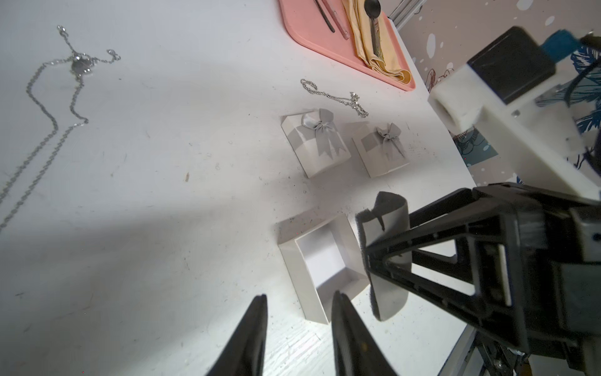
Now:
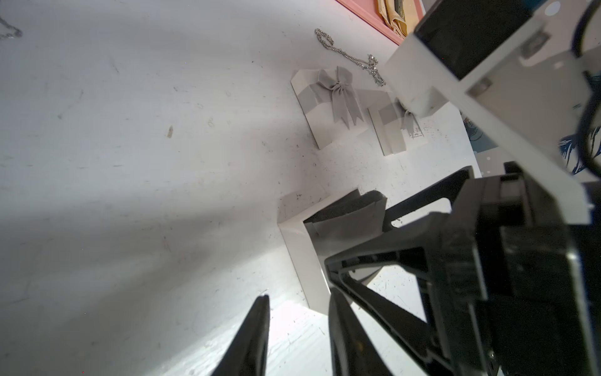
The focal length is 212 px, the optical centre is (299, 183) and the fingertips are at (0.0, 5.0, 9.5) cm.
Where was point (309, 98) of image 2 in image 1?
[296, 138]
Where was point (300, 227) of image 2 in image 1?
[295, 246]
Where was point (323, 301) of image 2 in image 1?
[317, 310]
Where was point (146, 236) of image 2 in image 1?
[171, 257]
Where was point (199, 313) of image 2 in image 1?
[212, 319]
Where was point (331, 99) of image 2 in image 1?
[315, 136]
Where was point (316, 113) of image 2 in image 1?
[303, 149]
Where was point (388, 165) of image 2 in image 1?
[374, 186]
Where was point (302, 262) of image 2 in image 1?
[299, 276]
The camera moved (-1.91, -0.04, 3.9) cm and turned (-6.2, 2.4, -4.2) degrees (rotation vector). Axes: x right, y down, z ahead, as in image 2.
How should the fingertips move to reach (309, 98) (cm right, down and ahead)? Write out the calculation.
Match in image 1: (296, 138)
Lens distortion: small
With the camera's turn undone = (296, 138) rotated by (6.2, -2.4, 4.2) degrees = (291, 113)
Shift in x = 291 − 309 = -18 px
Pixels from centre = 291 − 299 = -8 px
Depth = (focal length × move right − pixels from centre × move ahead) ÷ shift = (212 × (-1.91) − (-8) × 3.9) ÷ (-18) = (-404.92 − (-31.2)) ÷ (-18) = -373.72 ÷ (-18) = 20.8 cm
Right of the camera ≈ 1.0 cm
Down from the camera ≈ -7.8 cm
Offset = (right, down, depth) − fingertips = (1.0, -7.8, 20.8) − (0.0, 5.0, 9.5) = (1.0, -12.8, 11.3) cm
Between the fingers? no
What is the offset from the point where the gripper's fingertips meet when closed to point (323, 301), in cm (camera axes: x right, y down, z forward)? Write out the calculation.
Match in image 1: (317, 310)
Lens distortion: small
With the camera's turn undone = (317, 310) rotated by (6.2, -2.4, 4.2) degrees = (299, 281)
Shift in x = 299 − 323 = -24 px
Pixels from centre = 299 − 299 = 0 px
Depth = (focal length × move right − pixels from centre × move ahead) ÷ shift = (212 × (-1.91) − 0 × 3.9) ÷ (-24) = (-404.92 − 0) ÷ (-24) = -404.92 ÷ (-24) = 16.9 cm
Right of the camera ≈ 1.9 cm
Down from the camera ≈ 8.8 cm
Offset = (right, down, depth) − fingertips = (1.9, 8.8, 16.9) − (0.0, 5.0, 9.5) = (1.9, 3.8, 7.4) cm
Between the fingers? no
